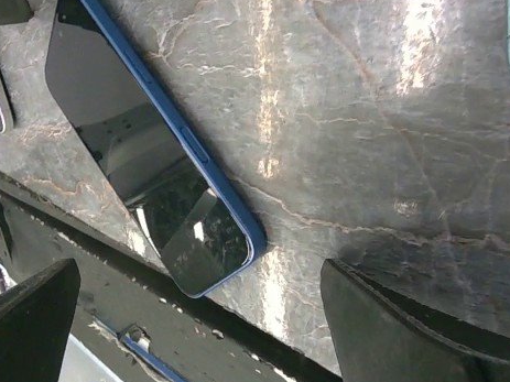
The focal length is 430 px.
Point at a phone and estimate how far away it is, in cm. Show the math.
Position in the image: (205, 235)
Edge pixels: (56, 11), (232, 276)
Apparent size = √((232 - 56)² + (276 - 11)²) = 318 px
Physical size ≈ 14.6 cm
Depth = focal length · physical size / apparent size = 430 · 14.6 / 318 = 19.7 cm
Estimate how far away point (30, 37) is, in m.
0.252
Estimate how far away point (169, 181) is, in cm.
18.7
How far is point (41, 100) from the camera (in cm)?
27.3
